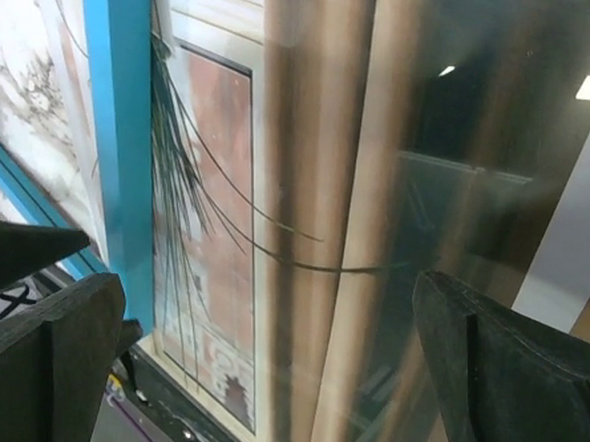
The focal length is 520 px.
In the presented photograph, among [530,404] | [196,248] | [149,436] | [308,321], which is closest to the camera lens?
[530,404]

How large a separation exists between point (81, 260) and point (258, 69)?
299 mm

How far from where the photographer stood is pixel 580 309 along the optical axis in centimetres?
14.6

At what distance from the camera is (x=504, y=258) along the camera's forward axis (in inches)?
6.10

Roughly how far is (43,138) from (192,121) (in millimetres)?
216

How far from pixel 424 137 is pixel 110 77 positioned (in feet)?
0.485

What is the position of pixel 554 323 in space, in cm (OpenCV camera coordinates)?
(7.7, 3.0, 15.4)

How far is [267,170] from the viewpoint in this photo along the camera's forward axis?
0.212 metres

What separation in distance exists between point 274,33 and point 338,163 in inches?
1.94

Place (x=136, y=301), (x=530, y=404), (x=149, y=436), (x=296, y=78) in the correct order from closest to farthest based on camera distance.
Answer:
(x=530, y=404) → (x=296, y=78) → (x=136, y=301) → (x=149, y=436)

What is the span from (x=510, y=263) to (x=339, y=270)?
0.073 metres

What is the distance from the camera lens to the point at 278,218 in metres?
0.223

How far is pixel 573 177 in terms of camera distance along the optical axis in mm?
130

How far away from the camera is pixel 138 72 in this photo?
0.235 m

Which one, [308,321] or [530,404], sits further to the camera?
[308,321]

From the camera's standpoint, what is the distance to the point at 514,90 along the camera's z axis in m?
0.129

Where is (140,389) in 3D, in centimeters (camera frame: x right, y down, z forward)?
(-15.2, 16.6, 51.3)

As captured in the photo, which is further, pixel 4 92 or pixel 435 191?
pixel 4 92

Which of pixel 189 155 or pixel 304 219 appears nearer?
pixel 304 219

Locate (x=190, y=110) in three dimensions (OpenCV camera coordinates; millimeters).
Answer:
(-46, -49, 231)

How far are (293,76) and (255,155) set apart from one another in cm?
4.5

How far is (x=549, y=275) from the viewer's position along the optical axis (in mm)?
148

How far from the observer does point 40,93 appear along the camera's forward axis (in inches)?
14.02
